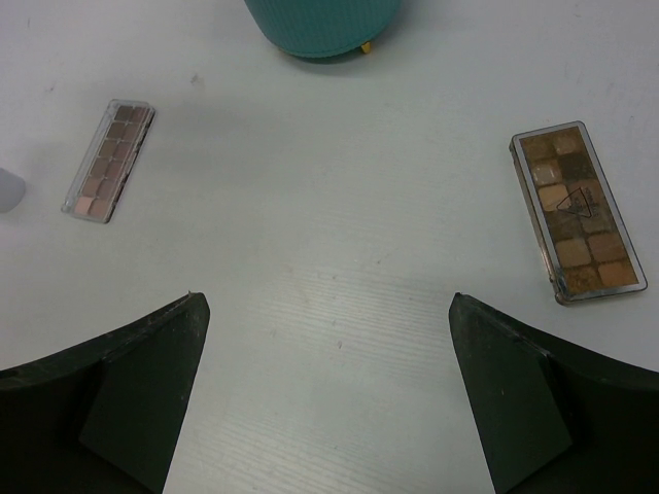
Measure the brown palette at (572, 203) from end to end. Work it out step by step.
True size ≈ 12.8 cm
Endpoints: (547, 128), (603, 296)
Size in the image = √((603 − 547)² + (296 − 128)²) = 177 px
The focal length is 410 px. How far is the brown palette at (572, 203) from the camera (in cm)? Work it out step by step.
Distance = focal length × true size ÷ size in the image = 410 × 12.8 ÷ 177 = 29.6 cm
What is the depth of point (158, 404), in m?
0.108
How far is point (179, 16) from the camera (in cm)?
45.2
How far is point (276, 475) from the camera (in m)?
0.279
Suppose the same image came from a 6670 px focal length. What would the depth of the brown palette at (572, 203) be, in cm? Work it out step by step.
Distance = focal length × true size ÷ size in the image = 6670 × 12.8 ÷ 177 = 482.4 cm
